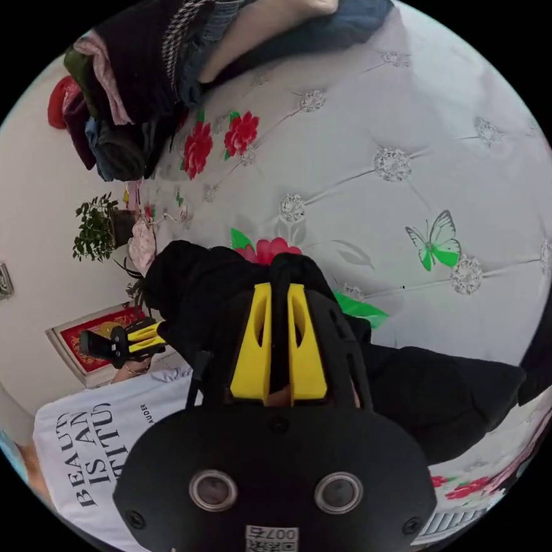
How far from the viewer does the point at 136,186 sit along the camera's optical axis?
2.830ft

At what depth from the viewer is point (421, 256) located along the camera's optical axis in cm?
13.3

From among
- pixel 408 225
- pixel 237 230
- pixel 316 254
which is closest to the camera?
pixel 408 225

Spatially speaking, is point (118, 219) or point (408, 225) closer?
point (408, 225)

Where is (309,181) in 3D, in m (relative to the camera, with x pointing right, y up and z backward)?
(0.041, 0.115, -0.195)

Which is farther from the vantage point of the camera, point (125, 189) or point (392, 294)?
point (125, 189)

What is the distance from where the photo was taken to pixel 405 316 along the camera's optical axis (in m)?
0.151

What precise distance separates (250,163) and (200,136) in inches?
8.76

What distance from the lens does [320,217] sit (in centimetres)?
19.6

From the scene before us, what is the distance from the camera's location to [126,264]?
3.959 feet

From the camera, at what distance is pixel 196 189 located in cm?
36.9

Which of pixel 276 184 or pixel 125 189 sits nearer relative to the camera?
pixel 276 184

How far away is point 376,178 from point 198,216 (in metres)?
0.377

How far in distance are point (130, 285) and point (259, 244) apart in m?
1.750

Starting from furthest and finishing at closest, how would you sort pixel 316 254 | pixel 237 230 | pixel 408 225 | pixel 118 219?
pixel 118 219 → pixel 237 230 → pixel 316 254 → pixel 408 225

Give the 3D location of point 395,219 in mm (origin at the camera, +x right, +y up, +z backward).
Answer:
(116, 56, -143)

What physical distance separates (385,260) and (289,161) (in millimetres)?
170

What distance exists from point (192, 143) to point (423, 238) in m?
0.517

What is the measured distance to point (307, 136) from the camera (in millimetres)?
179

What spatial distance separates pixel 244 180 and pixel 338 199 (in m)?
0.166

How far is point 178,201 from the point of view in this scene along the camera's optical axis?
0.451 meters

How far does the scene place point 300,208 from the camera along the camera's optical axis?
21.1 cm

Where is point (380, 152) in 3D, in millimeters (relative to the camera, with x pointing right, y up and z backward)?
(106, 126, -134)
